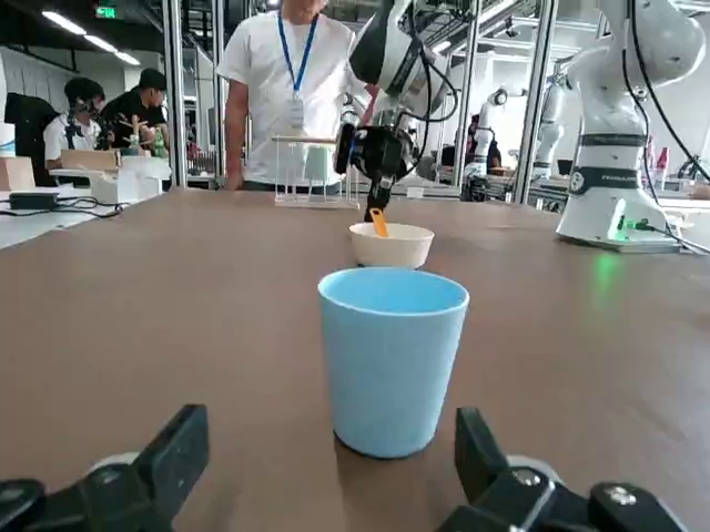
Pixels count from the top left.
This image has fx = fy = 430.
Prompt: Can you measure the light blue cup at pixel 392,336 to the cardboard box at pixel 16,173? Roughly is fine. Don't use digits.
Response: Fifty-eight inches.

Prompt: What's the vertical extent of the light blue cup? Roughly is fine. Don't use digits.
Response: Three inches.

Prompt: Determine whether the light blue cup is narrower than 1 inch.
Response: No.

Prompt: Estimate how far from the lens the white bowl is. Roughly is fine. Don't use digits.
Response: Twenty-two inches.

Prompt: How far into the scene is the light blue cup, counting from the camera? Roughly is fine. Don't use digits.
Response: Seven inches.

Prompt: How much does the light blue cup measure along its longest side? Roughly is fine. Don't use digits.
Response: Four inches.

